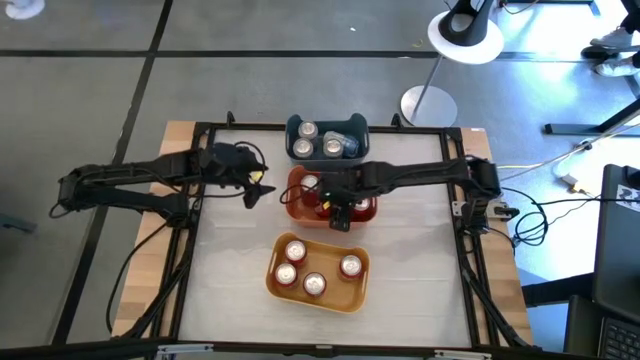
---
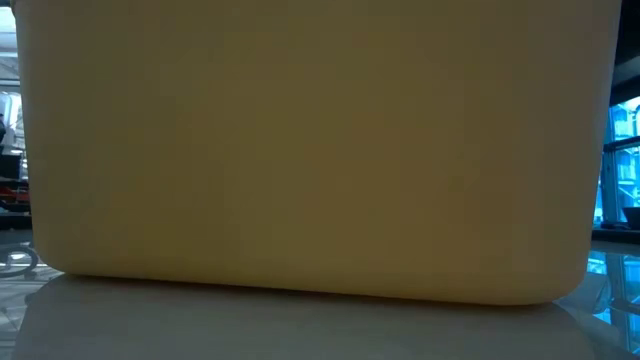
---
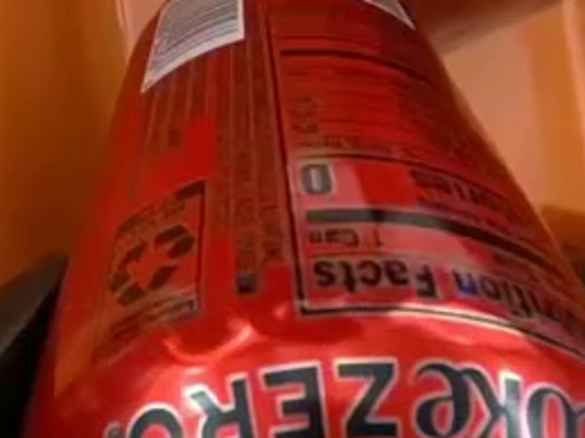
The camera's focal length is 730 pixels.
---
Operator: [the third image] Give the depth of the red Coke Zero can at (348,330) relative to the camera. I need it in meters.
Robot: around 0.060 meters
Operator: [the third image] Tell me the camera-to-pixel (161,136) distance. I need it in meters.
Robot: around 0.088 meters
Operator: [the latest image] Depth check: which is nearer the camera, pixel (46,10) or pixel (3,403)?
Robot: pixel (3,403)
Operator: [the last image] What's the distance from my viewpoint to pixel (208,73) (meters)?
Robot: around 0.094 meters
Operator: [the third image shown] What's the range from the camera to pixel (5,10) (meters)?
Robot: around 0.150 meters
